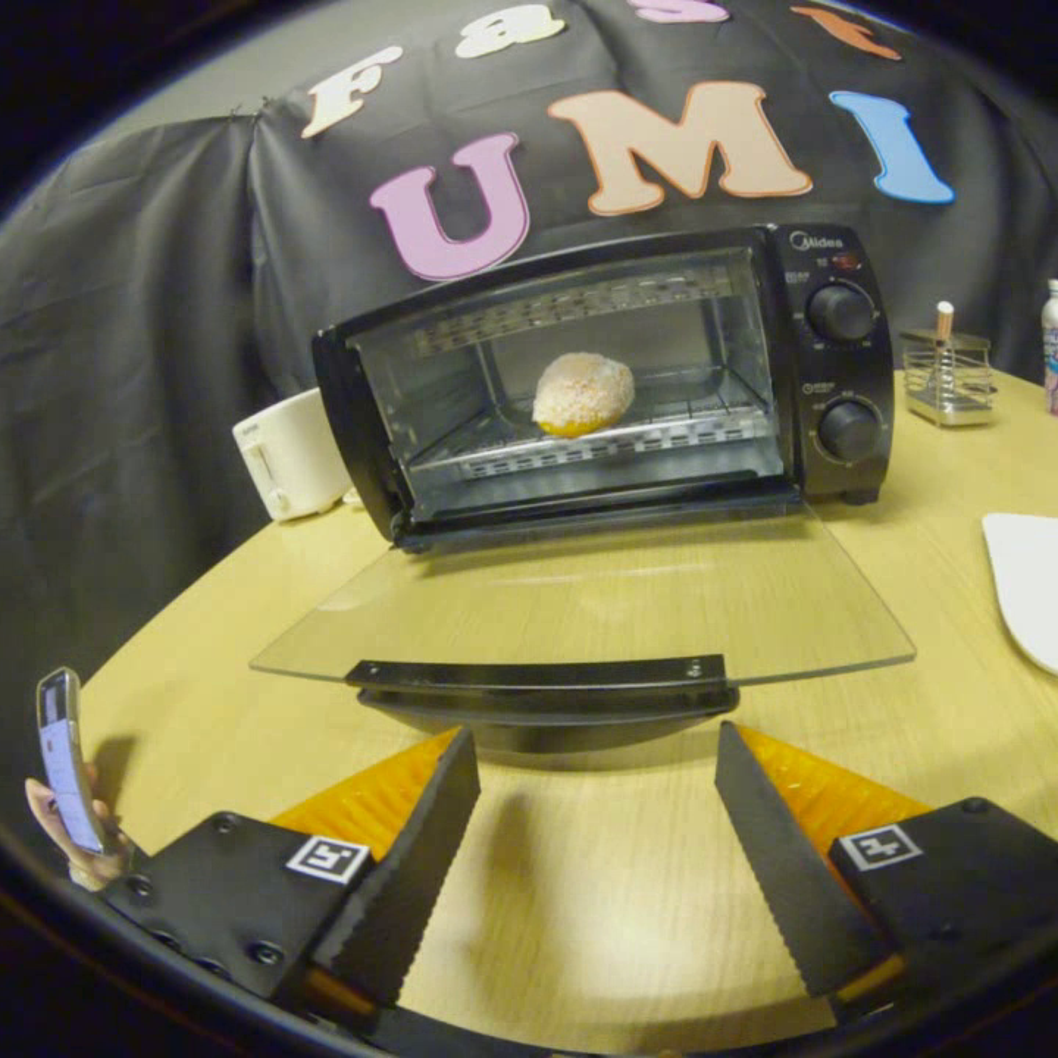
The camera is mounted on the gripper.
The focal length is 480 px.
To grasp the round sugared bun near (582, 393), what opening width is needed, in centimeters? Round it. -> 6 cm.
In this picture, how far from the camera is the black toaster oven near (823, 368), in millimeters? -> 222 mm.
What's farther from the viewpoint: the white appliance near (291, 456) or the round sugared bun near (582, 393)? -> The white appliance.
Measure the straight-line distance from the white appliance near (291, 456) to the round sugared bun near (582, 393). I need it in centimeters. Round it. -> 43 cm.
